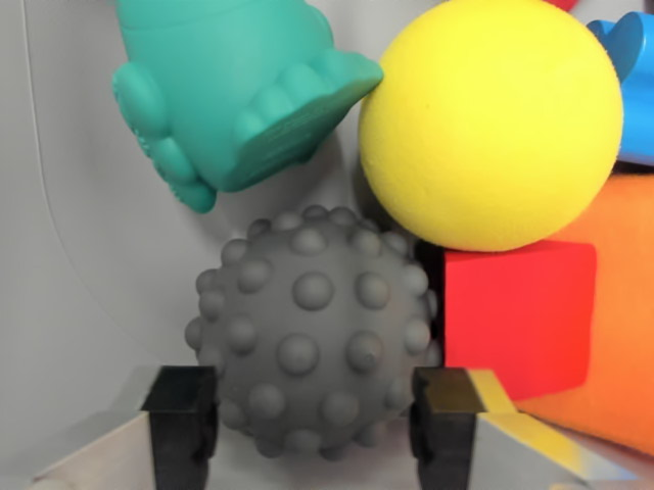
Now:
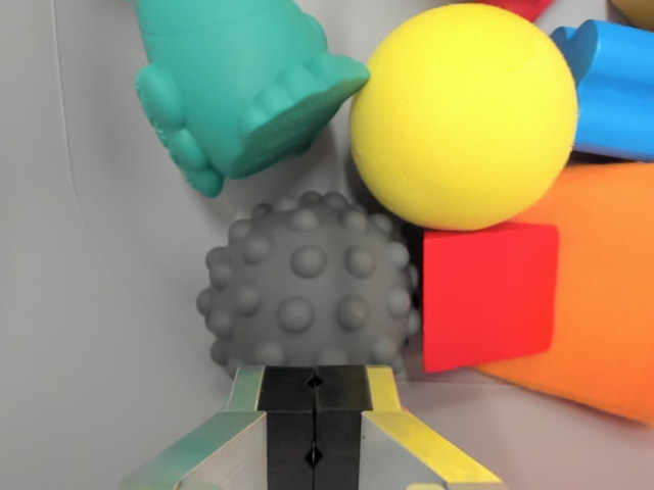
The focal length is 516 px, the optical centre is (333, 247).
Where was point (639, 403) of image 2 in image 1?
out of view
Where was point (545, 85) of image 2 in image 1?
[590, 85]
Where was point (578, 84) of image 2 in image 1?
[621, 84]
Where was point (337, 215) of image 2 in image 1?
[346, 235]
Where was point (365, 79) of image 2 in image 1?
[378, 79]
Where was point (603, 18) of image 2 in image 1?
[642, 11]
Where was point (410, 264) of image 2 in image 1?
[428, 290]
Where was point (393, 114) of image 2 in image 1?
[412, 120]
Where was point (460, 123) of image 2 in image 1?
[491, 129]
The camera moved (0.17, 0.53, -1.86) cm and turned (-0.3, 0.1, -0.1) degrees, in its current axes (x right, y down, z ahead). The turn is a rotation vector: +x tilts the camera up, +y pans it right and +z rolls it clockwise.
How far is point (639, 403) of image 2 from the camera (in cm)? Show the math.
In image 1: out of view, so can't triangulate
Depth ≈ 15.2 cm
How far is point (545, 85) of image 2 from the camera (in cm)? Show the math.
In image 1: (590, 85)
Lens distortion: small
Without the rotation = (590, 85) rotated by (0.3, -0.1, 0.1) degrees = (590, 83)
Parallax in x = 590 - 545 = 45 px
Pixels from centre = 590 - 333 = 257 px
Depth = (focal length × move right - pixels from centre × move ahead) / parallax = (516 × 0.17 - 257 × (-1.86)) / 45 = (87.72 - (-478.02)) / 45 = 565.74 / 45 = 12.6 cm
